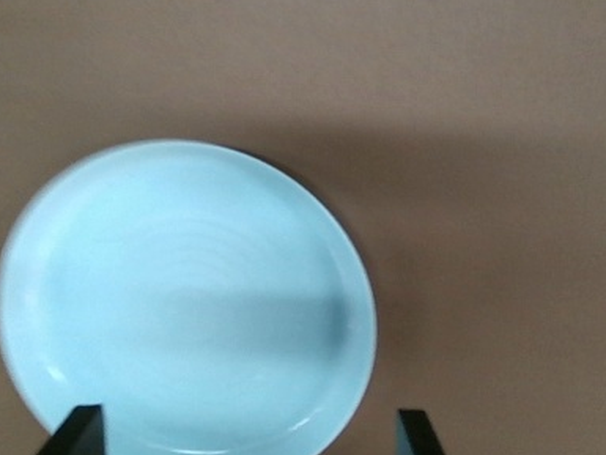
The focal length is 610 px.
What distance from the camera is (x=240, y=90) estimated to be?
0.28 m

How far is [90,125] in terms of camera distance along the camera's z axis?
0.961 ft

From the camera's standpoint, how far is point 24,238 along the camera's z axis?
0.991ft

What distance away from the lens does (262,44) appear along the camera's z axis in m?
0.28

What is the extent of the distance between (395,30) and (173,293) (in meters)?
0.17

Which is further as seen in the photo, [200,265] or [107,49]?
[200,265]

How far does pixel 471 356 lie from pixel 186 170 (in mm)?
170

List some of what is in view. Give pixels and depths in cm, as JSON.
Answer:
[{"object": "plate", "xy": [189, 336], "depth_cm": 31.6}]

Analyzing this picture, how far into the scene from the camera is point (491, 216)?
293 millimetres

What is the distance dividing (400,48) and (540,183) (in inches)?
3.61

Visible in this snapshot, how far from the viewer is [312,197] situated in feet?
0.93

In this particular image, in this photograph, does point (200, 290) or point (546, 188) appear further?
point (200, 290)

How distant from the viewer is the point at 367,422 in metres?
0.33

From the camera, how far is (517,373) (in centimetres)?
31.3

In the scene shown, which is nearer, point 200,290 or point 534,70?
point 534,70

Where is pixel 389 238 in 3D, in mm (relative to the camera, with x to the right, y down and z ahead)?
(42, 5, 299)

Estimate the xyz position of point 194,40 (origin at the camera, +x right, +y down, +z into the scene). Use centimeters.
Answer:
(-5.0, -8.7, 28.0)

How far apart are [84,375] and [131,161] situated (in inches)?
4.73
